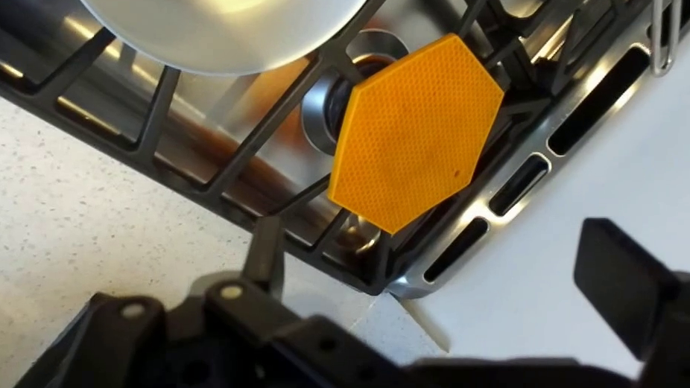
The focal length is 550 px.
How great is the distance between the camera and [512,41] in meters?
0.49

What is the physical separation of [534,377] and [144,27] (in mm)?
234

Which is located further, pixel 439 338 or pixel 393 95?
pixel 439 338

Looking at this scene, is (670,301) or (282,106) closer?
(670,301)

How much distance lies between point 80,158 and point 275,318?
0.32 m

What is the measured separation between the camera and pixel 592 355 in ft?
1.84

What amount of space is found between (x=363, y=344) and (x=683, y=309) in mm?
64

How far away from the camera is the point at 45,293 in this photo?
0.41 meters

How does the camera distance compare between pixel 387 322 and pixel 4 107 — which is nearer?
pixel 4 107

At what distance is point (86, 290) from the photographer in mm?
428

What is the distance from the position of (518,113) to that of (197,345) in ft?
1.70

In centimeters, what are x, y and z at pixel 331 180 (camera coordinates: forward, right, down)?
(45.1, -1.2, -1.1)

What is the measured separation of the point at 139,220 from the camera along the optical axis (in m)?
0.42

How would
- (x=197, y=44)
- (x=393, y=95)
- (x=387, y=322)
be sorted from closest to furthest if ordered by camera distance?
(x=197, y=44)
(x=393, y=95)
(x=387, y=322)

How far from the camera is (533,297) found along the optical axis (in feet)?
1.95

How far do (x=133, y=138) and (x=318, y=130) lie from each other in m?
0.19

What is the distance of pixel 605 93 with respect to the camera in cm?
58.7

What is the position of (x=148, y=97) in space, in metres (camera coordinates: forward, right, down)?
(0.366, -0.134, -0.066)

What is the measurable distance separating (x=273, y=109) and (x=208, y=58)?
0.11m

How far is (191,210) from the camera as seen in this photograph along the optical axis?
44.2cm

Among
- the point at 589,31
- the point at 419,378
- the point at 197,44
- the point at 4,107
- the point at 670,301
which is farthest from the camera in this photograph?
the point at 589,31

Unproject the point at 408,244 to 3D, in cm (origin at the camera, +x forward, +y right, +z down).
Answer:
(58.2, 6.7, 5.3)

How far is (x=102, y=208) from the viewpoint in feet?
1.31
